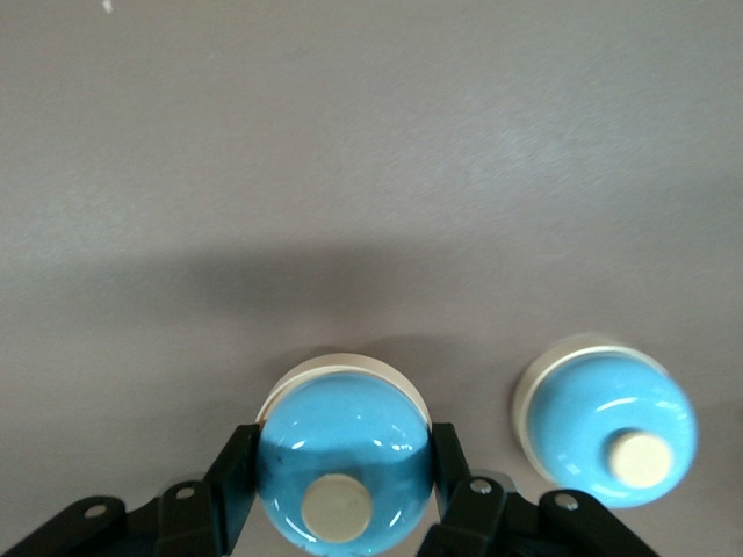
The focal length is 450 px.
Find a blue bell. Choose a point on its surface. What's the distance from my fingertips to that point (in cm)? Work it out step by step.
Where the fingertips would meet: pixel (344, 443), depth: about 16.4 cm
Blue bell: pixel (337, 458), depth: about 12.5 cm
Forward = object depth - fingertip depth = 12.5 - 16.4 = -3.9 cm
Right of the fingertips: about 0.0 cm
Down from the fingertips: about -1.0 cm
Total distance = sqrt(forward^2 + right^2 + down^2) = sqrt((-3.9)^2 + 0.0^2 + (-1.0)^2) = 4.0 cm
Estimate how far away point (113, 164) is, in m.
0.18
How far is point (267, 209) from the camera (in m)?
0.18
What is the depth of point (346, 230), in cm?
18.3
